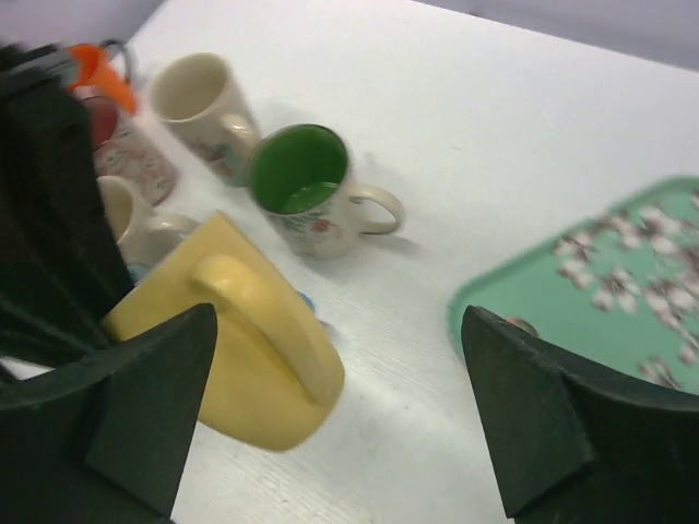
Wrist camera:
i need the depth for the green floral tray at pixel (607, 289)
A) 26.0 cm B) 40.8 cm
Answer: B
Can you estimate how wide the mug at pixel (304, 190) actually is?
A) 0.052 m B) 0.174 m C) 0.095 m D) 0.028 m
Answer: C
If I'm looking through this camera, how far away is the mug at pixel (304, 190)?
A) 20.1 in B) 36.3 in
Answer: A
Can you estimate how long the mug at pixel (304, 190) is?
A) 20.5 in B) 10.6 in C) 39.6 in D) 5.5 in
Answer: D
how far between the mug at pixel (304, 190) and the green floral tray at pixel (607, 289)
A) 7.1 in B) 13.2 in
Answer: B
